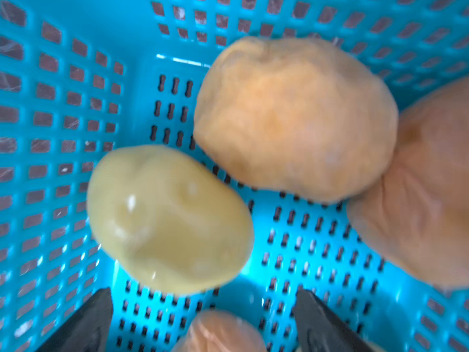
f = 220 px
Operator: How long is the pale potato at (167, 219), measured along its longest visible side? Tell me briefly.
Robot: Roughly 8.9 cm at its longest.
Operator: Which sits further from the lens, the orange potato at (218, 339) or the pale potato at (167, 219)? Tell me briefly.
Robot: I'd go with the orange potato.
